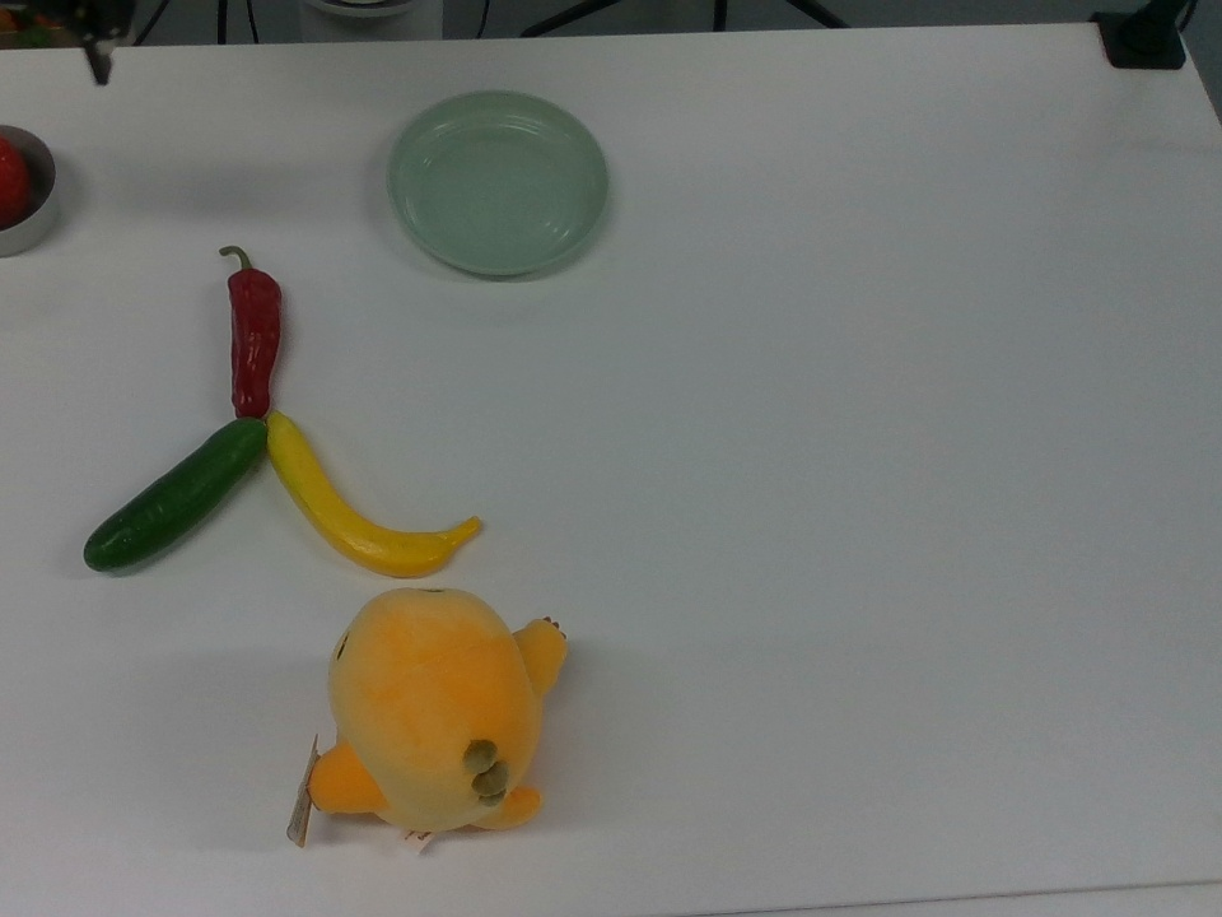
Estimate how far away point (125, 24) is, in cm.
67.9
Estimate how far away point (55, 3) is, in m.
0.664
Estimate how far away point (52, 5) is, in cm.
66.2
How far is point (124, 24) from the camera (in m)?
0.679
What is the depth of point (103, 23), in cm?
67.6
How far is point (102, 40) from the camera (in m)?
0.696
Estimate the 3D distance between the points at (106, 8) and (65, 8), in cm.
2.6
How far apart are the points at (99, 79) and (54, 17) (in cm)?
5.6
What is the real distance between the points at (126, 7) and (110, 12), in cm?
2.2
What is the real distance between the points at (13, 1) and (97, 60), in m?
0.058
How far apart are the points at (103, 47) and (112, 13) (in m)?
0.037
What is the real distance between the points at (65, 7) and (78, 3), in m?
0.022
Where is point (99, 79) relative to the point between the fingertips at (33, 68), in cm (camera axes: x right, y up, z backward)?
4.6, -1.1, 1.1
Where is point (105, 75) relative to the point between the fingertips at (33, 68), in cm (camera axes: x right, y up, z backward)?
4.9, -0.8, 0.9
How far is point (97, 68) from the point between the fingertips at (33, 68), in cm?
5.2
